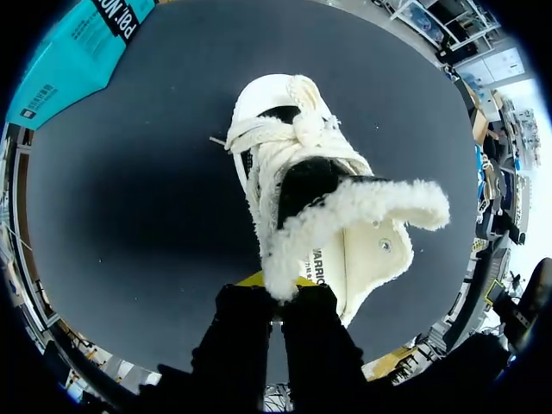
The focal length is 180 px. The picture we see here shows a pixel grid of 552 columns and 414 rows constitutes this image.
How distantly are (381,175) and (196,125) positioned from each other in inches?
8.53

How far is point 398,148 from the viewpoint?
19.9 cm

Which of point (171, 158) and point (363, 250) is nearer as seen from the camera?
point (363, 250)

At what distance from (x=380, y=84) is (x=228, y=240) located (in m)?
0.288

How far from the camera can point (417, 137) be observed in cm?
20.7

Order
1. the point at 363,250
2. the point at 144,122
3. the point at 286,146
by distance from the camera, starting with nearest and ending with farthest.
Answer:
1. the point at 286,146
2. the point at 363,250
3. the point at 144,122

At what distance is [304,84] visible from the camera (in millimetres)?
89

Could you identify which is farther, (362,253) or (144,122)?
(144,122)

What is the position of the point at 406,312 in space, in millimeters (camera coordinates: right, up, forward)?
(235, -200, 224)

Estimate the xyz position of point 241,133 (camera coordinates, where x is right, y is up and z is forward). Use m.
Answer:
(-0.024, 0.047, 0.115)

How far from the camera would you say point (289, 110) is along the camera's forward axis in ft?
0.367

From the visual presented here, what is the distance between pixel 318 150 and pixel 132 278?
0.236 m

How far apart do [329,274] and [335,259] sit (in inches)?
0.62

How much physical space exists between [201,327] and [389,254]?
21.4cm

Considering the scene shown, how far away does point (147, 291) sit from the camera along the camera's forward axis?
157mm

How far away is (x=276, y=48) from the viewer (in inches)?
6.62

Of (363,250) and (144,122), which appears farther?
(144,122)

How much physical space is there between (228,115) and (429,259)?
0.371 metres

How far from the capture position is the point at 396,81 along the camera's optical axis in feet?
0.654

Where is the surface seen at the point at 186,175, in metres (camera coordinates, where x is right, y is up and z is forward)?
(-0.089, 0.027, 0.161)

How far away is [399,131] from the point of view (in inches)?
7.86

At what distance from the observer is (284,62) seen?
0.560 feet

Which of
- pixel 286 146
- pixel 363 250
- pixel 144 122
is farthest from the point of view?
pixel 144 122
